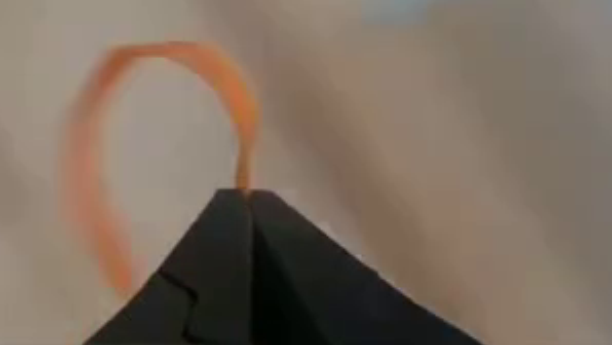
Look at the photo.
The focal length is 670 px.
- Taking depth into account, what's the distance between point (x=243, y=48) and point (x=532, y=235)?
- Roughly 16.7 centimetres.
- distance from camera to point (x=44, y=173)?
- Roughly 25.6 centimetres.
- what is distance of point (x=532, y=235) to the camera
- Roughly 34.7 centimetres.
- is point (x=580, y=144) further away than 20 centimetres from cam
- Yes.
